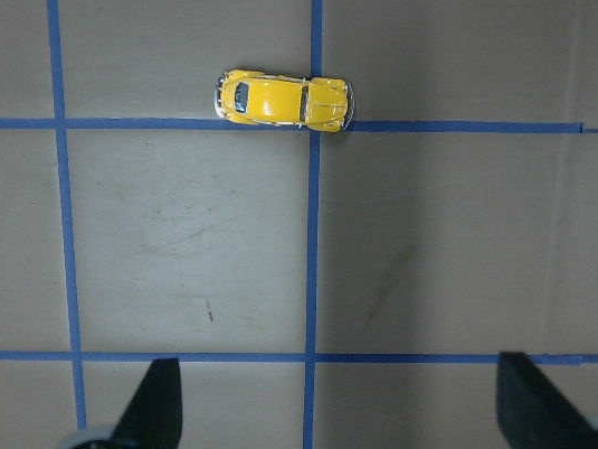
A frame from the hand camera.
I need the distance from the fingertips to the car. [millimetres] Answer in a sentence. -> The gap is 320 mm.
